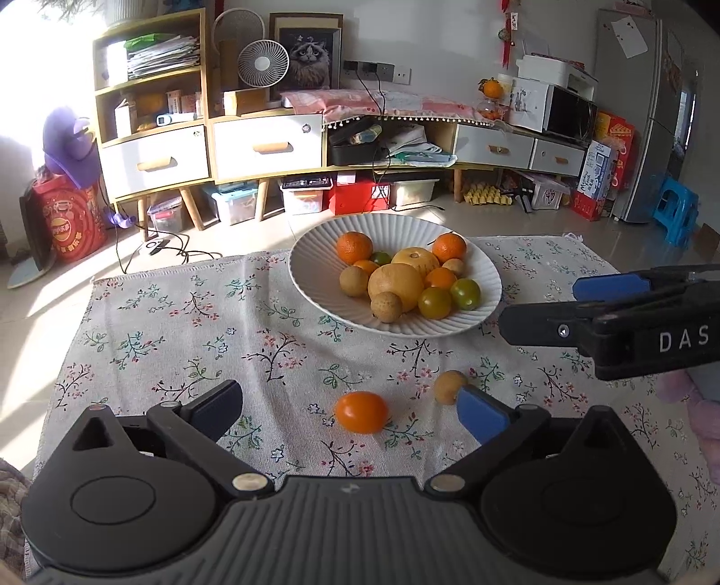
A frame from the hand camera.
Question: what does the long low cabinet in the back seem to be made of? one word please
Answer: wood

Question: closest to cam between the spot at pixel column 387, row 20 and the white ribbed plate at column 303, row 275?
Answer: Closer: the white ribbed plate at column 303, row 275

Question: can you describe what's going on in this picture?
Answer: a black gripper is reaching over a table where small round fruits are gathered in a dish, with a couple more lying loose nearby. behind the table there's a room with a long low cabinet, fans, a framed cat picture, a microwave and a fridge.

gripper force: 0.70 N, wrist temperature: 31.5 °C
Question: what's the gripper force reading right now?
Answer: 0.70 N

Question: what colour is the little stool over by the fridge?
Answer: bright blue

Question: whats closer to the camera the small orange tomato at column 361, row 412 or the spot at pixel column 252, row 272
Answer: The small orange tomato at column 361, row 412 is closer.

